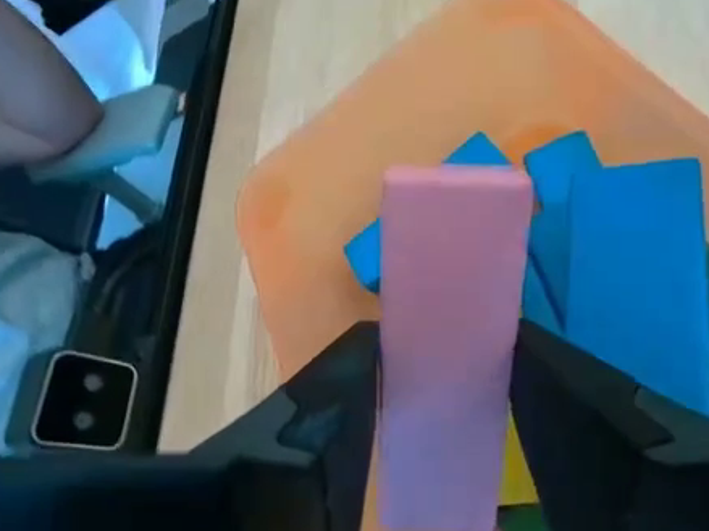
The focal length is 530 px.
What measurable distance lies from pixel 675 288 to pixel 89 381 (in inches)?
10.04

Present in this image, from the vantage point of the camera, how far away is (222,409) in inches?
10.09

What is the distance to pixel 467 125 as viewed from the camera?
9.14 inches

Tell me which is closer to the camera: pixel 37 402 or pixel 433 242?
pixel 433 242

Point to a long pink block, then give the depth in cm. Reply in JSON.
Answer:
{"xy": [456, 292], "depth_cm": 9.2}

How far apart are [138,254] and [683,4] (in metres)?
0.31

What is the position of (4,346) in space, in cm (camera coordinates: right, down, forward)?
(-33.5, 7.7, 52.3)

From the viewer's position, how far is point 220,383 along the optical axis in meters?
0.26

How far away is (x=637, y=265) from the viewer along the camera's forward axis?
0.12 m

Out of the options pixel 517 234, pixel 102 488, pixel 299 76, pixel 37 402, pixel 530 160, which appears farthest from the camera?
pixel 299 76

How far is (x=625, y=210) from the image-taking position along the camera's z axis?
12.4 centimetres

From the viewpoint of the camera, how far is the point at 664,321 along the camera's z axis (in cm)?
11.0

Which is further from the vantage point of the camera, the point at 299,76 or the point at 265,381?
the point at 299,76

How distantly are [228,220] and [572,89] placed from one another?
7.75 inches

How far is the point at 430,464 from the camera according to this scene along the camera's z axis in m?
0.10

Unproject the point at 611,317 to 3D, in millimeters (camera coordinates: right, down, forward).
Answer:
(59, 12, 117)

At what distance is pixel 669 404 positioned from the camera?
0.213ft

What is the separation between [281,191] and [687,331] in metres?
0.22
